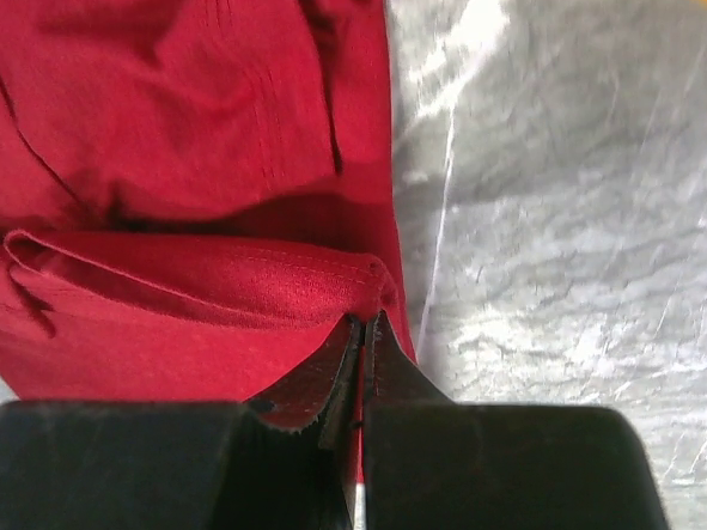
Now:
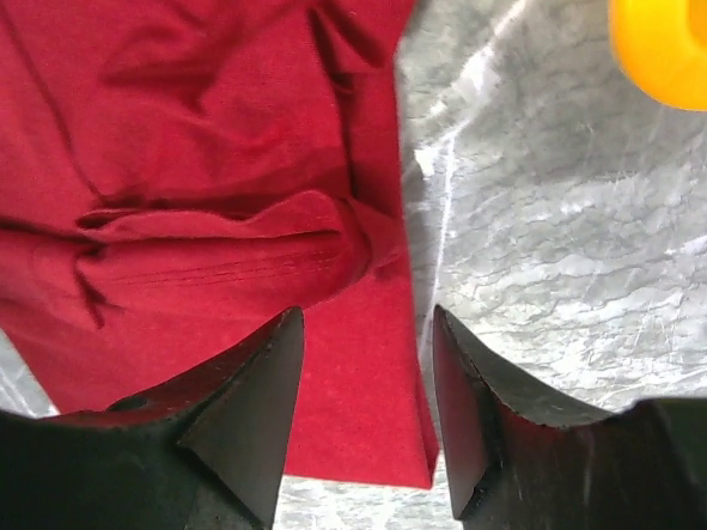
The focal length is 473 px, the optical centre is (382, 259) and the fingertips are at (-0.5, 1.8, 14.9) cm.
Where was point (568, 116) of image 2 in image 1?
[589, 64]
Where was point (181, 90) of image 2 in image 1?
[134, 37]
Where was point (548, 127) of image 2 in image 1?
[565, 78]
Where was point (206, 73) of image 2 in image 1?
[163, 20]
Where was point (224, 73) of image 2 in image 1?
[183, 15]
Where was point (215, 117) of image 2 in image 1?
[176, 72]
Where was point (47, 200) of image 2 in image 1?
out of view
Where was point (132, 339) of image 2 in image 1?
[99, 339]
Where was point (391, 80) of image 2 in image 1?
[382, 25]
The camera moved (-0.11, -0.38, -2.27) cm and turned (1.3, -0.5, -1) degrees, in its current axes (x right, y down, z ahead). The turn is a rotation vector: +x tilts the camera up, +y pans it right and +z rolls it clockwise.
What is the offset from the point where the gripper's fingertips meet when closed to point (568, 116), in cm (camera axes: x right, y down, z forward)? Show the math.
Same point in image 1: (589, 64)
Lens distortion: small
With the camera's turn undone = (589, 64) rotated by (-1.3, 0.5, 1) degrees = (595, 79)
Disparity in y = 79 − 116 = -37 px
Pixels from centre = 79 − 259 = -180 px
Depth = (focal length × move down − pixels from centre × move ahead) / disparity = (473 × (-0.38) − (-180) × (-2.27)) / (-37) = (-179.74 − 408.6) / (-37) = -588.34 / (-37) = 15.9 cm
Right of the camera = (x − centre x) × depth / focal length = (568 − 382) × 15.9 / 473 = 6.3 cm
Down from the camera = (y − centre y) × depth / focal length = (116 − 259) × 15.9 / 473 = -4.8 cm
Offset = (right, down, depth) − fingertips = (6.3, -4.8, 15.9) − (-0.5, 1.8, 14.9) = (6.8, -6.6, 1.0) cm
Between the fingers? no
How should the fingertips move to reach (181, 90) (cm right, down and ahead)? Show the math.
Same point in image 1: (134, 37)
Lens distortion: small
With the camera's turn undone = (134, 37) rotated by (-1.3, 0.5, 1) degrees = (146, 47)
Disparity in y = 47 − 90 = -43 px
Pixels from centre = 47 − 259 = -212 px
Depth = (focal length × move down − pixels from centre × move ahead) / disparity = (473 × (-0.38) − (-212) × (-2.27)) / (-43) = (-179.74 − 481.24) / (-43) = -660.98 / (-43) = 15.4 cm
Right of the camera = (x − centre x) × depth / focal length = (181 − 382) × 15.4 / 473 = -6.5 cm
Down from the camera = (y − centre y) × depth / focal length = (90 − 259) × 15.4 / 473 = -5.5 cm
Offset = (right, down, depth) − fingertips = (-6.5, -5.5, 15.4) − (-0.5, 1.8, 14.9) = (-6.0, -7.3, 0.5) cm
Between the fingers? no
